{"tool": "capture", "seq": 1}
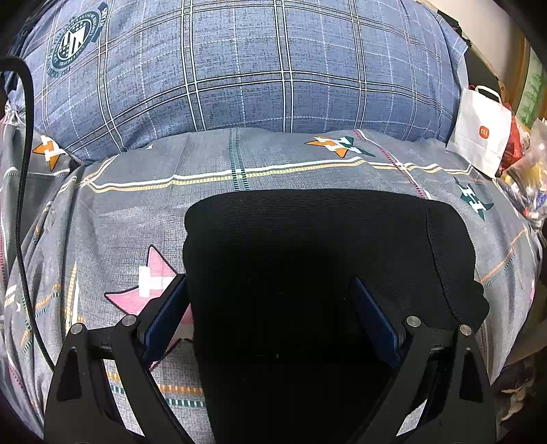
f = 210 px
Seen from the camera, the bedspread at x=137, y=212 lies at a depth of 7.1 inches.
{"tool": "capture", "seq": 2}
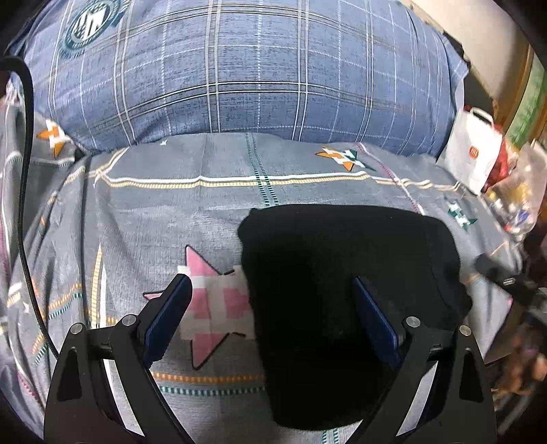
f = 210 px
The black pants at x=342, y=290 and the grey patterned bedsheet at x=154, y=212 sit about 7.3 inches from each other.
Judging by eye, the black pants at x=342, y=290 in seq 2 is 4.3 inches from the camera.
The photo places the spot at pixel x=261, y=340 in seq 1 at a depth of 3.5 inches.
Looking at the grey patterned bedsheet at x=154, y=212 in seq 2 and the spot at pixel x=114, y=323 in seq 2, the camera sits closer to the spot at pixel x=114, y=323 in seq 2.
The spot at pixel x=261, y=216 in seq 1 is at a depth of 4.2 inches.
